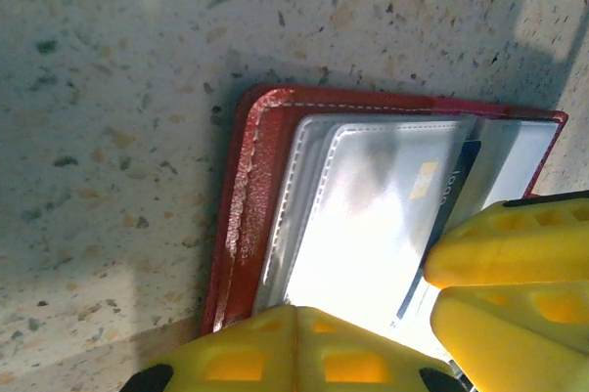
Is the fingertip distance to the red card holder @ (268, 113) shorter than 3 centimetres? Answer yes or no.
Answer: No.
